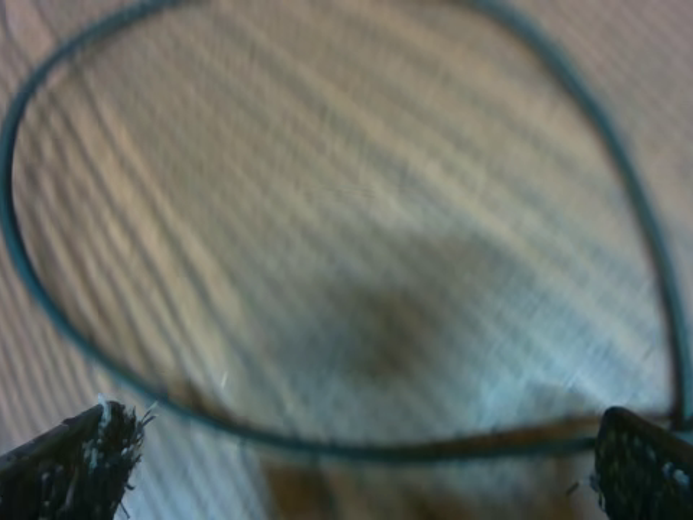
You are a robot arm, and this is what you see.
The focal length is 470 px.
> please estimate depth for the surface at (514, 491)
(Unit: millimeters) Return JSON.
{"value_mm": 115}
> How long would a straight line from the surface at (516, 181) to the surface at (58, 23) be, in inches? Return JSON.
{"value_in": 6.3}
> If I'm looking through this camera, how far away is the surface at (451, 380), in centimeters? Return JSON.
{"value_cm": 12.3}
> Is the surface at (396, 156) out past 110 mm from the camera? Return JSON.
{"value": true}
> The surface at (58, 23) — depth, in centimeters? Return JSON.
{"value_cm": 16.3}
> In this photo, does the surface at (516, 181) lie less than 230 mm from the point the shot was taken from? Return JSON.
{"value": true}
